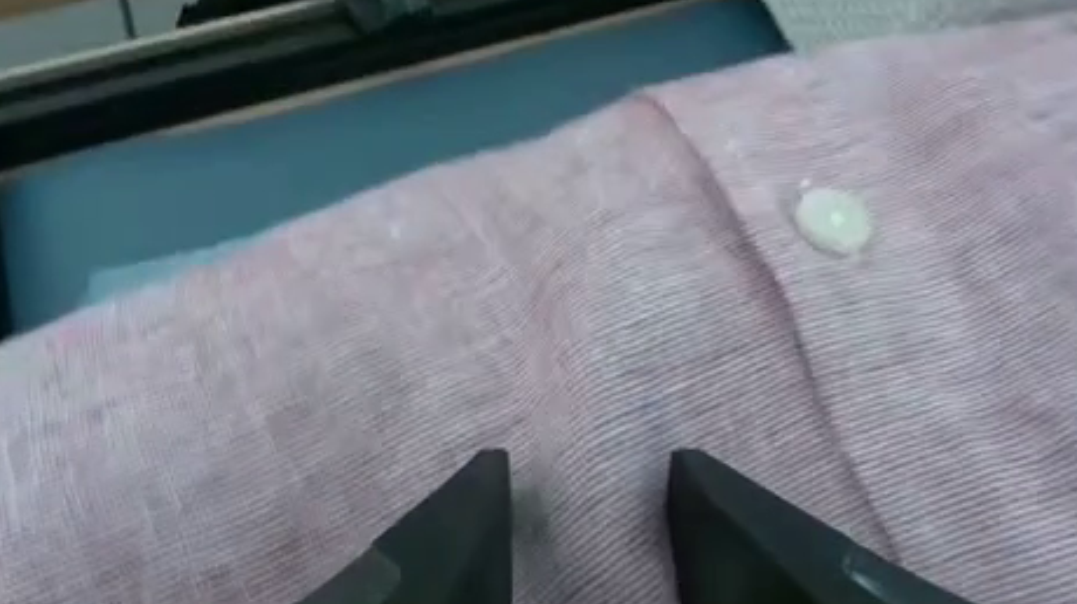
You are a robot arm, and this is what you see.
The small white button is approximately 1.4cm in width.
